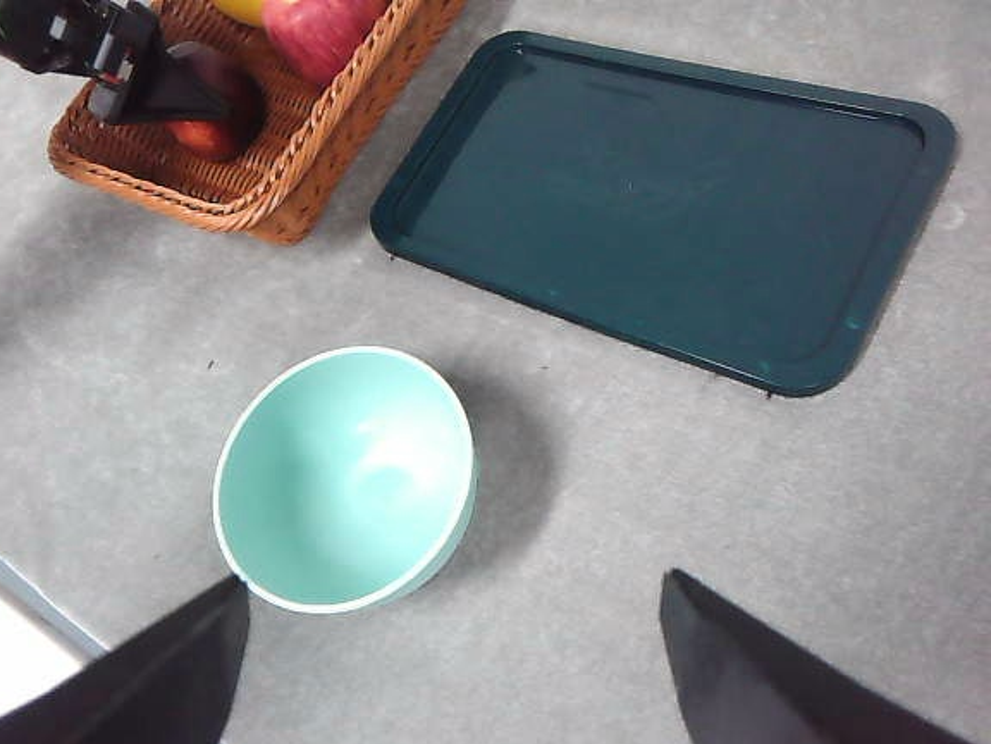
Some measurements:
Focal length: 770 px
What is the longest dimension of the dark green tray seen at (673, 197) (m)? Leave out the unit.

0.270

